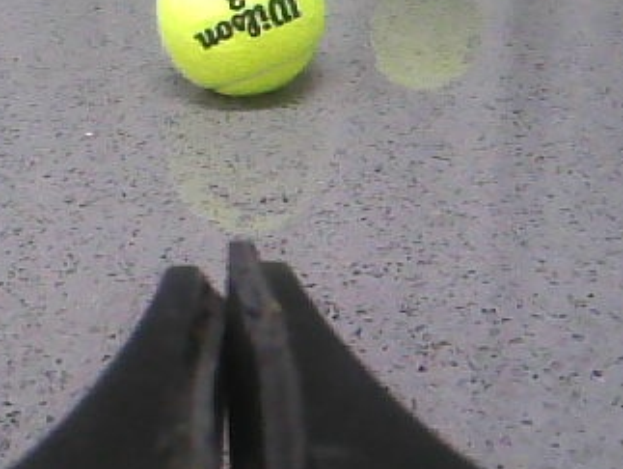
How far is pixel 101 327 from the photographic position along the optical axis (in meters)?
0.254

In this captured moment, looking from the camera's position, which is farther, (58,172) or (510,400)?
(58,172)

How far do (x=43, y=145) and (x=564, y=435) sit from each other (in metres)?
0.212

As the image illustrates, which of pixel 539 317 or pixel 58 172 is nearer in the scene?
pixel 539 317

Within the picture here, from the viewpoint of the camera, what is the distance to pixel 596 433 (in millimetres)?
224

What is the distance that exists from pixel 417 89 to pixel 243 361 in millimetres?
296

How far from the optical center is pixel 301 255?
0.284m

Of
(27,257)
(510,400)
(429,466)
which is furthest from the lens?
(27,257)

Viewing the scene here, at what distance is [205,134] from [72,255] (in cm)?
8.9

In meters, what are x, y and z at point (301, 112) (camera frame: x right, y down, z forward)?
(-0.004, -0.047, 0.370)

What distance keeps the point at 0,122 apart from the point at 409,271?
0.181 metres

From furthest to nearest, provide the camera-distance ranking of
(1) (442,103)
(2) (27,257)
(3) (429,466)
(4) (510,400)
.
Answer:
(1) (442,103), (2) (27,257), (4) (510,400), (3) (429,466)

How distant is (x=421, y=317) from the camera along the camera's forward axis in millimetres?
259

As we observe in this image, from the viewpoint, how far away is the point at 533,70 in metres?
0.404

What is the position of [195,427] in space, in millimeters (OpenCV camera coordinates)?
(-10, 17, 84)

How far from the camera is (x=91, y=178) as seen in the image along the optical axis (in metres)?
0.324

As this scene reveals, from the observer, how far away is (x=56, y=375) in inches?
9.34

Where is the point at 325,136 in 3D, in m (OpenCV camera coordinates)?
(0.005, -0.036, 0.351)

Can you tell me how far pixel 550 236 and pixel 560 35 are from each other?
0.178m

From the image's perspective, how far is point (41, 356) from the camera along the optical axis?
24.4cm

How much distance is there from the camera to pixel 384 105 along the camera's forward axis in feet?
1.229

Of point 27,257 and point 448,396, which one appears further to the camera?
point 27,257

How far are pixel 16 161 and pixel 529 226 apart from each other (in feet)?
0.585
